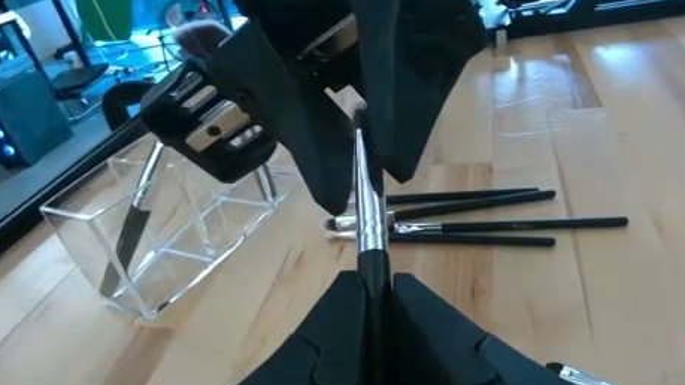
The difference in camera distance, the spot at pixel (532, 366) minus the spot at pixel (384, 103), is -7.5 cm.
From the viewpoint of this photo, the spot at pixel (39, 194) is 46.5 cm away.
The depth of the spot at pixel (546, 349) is 21.9 cm.
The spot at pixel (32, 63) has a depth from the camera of 340.5 cm.
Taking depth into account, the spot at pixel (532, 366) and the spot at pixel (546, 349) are 17.5 cm apart.
